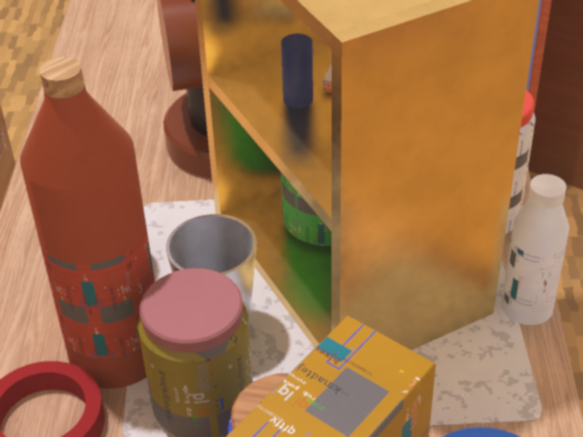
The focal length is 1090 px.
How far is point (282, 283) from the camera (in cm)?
104.2
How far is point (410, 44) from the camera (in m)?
0.763
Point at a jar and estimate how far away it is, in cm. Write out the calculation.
Pixel: (195, 350)
Opposite edges: (143, 357), (249, 349)
Size in the image = sqrt((249 - 143)**2 + (357 - 349)**2) = 106 px
Real size ~ 8.6 cm
Depth = focal length * real size / size in the image = 1090 * 8.6 / 106 = 88.4 cm
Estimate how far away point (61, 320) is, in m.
0.935
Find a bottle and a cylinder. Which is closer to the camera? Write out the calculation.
Bottle: at (89, 225), depth ~ 83.9 cm
Cylinder: at (297, 70), depth ~ 93.7 cm
Compare the depths: 83.9 < 93.7
Closer: bottle
